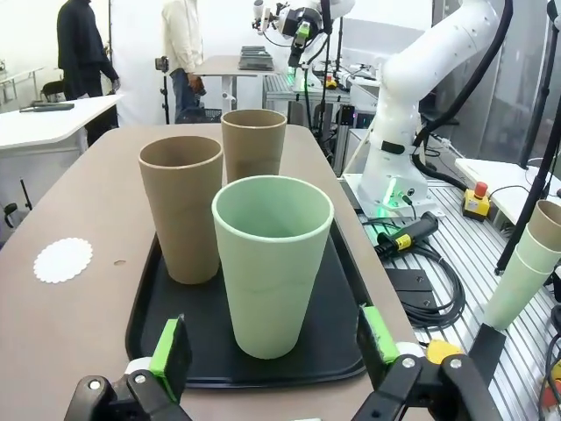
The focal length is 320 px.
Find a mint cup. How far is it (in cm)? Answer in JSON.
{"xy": [273, 219], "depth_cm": 27.6}
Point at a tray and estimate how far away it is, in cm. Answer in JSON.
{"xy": [326, 354], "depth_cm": 29.5}
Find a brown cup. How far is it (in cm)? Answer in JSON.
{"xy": [180, 180], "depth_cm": 27.5}
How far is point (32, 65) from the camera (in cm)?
350.0
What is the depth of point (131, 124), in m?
3.021
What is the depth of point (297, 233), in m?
0.275
